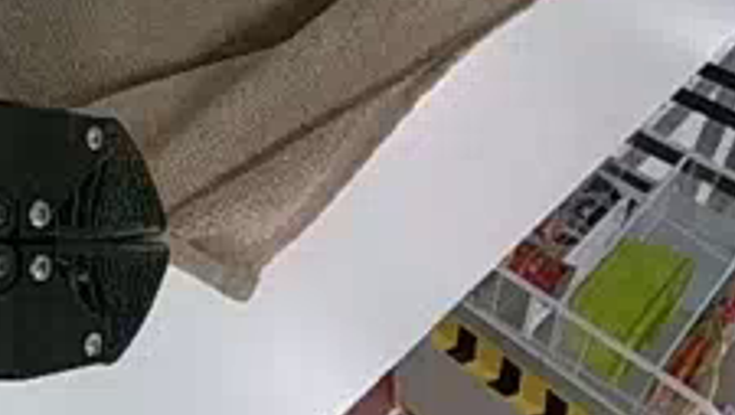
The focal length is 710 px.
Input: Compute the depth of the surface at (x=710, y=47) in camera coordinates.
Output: The surface at (x=710, y=47) sits 92.1 centimeters from the camera.
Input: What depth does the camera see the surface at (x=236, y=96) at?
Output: From where the picture was taken, the surface at (x=236, y=96) is about 30.3 centimeters away.
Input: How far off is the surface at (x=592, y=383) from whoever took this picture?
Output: The camera is separated from the surface at (x=592, y=383) by 224.7 centimeters.
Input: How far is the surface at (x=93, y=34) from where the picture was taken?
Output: From where the picture was taken, the surface at (x=93, y=34) is about 26.3 centimeters away.
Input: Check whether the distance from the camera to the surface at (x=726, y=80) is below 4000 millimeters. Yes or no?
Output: yes
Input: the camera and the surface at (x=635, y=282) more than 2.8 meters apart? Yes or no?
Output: no
